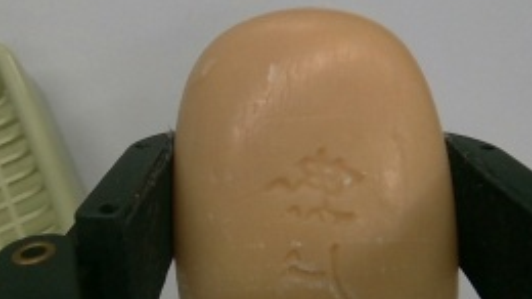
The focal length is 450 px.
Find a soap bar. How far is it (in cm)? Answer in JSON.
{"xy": [318, 248], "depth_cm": 7.4}
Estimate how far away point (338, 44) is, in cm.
8.3
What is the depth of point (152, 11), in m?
0.25
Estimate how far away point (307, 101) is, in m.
0.08
